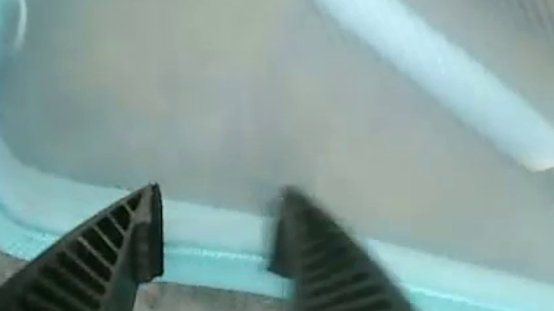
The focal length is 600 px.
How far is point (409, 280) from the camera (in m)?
0.136
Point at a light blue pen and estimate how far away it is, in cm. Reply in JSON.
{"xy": [438, 81], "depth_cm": 14.1}
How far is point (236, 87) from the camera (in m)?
0.140
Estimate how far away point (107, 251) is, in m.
0.108
